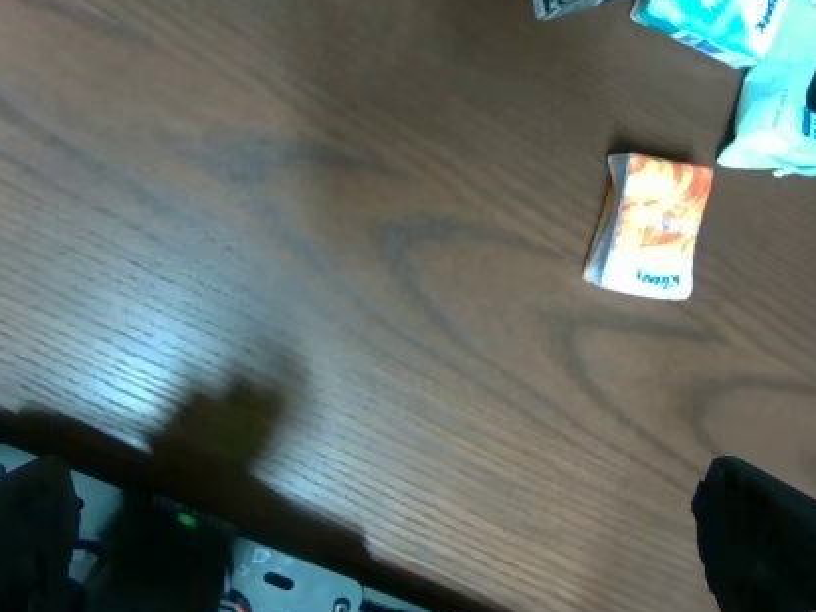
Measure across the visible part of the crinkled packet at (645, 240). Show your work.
Real span ≈ 7.2 cm
Endpoints: (635, 293), (662, 159)
Apparent span = √((662 − 635)² + (293 − 159)²) = 137 px
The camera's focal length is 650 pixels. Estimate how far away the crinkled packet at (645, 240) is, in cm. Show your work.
Distance from the camera = focal length × real span ÷ apparent span = 650 × 7.2 ÷ 137 = 34.2 cm
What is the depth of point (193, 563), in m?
0.314
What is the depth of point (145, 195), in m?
0.325
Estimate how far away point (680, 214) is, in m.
0.339
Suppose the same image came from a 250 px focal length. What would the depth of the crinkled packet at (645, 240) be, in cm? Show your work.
Distance from the camera = focal length × real span ÷ apparent span = 250 × 7.2 ÷ 137 = 13.1 cm
